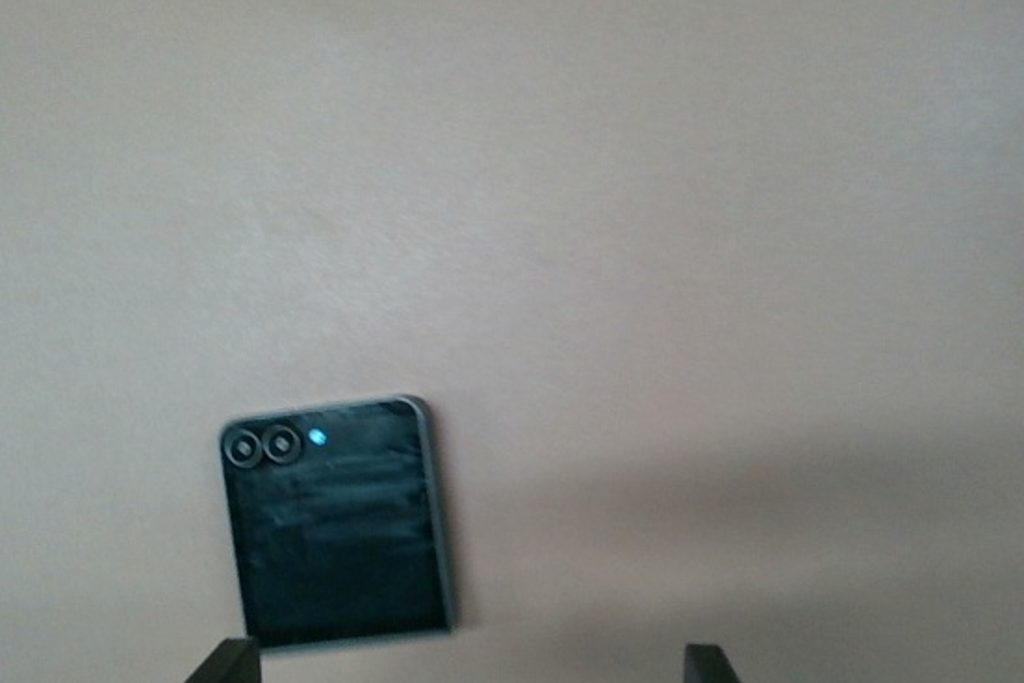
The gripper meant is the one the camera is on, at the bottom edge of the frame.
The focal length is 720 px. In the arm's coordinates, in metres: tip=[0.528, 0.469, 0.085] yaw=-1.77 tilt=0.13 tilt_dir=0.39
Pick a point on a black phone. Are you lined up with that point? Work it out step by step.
Black phone: at (338, 522)
Going straight down, the gripper lands at: (512, 566)
Error right in the image ~ -0.060 m
Error up in the image ~ 0.018 m
Image right, in the arm's axes = (cos(yaw), sin(yaw)) = (cos(-1.77), sin(-1.77)) = (-0.198, -0.980)
Image up, in the arm's axes = (-sin(yaw), cos(yaw)) = (0.980, -0.198)
Move = error right * image right + error up * image up = -0.060 * (-0.198, -0.980) + 0.018 * (0.980, -0.198) = (0.030, 0.055) m
New position = tip + move = (0.528, 0.469) + (0.030, 0.055) = (0.558, 0.524) m
Length of the move = sqrt(0.030**2 + 0.055**2) = 0.063 m
Lined up (within 0.02 m)? 0.063 >= 0.02, so no
